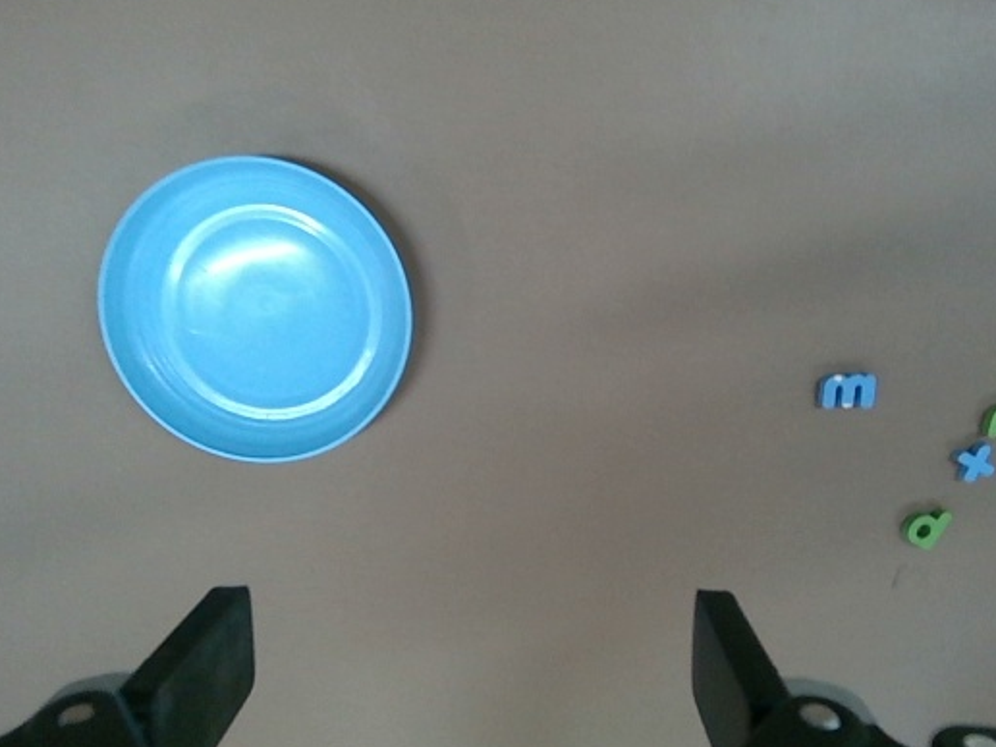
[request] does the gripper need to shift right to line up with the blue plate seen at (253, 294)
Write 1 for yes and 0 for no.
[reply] 0
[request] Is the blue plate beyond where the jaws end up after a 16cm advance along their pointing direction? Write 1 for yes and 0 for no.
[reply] 1
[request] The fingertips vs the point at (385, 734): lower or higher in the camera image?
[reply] In the camera image, the fingertips appear higher than the point at (385, 734).
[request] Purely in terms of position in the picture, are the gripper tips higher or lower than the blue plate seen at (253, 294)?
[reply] In the picture, the gripper tips appear lower than the blue plate seen at (253, 294).
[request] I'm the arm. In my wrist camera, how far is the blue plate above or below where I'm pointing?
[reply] 7.0cm up in the wrist view.
